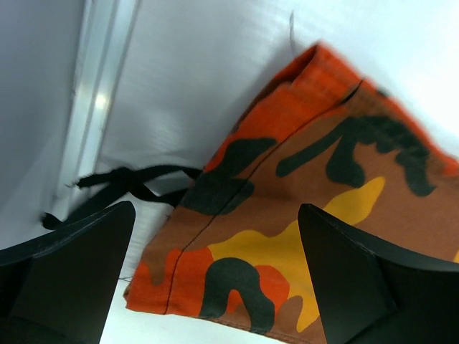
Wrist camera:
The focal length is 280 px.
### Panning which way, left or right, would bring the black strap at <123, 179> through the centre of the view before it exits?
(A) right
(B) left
(B)

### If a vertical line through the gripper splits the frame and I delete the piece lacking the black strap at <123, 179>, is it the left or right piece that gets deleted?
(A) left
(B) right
(B)

